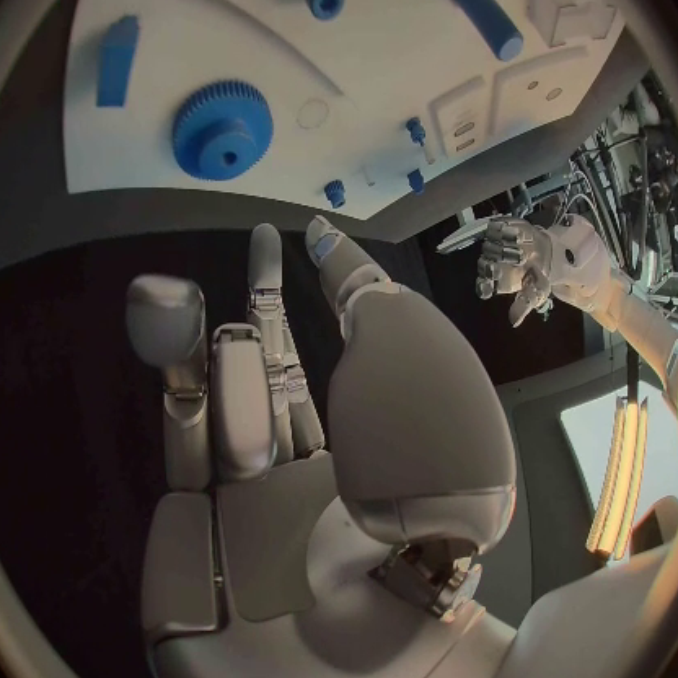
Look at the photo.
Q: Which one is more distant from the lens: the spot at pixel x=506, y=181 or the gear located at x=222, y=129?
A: spot at pixel x=506, y=181
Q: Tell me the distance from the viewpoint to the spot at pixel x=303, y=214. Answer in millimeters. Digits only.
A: 274
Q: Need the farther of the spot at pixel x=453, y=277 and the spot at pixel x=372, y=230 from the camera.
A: spot at pixel x=453, y=277
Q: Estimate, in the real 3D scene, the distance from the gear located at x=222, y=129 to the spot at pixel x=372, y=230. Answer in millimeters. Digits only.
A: 433
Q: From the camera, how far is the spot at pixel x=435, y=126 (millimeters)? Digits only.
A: 166
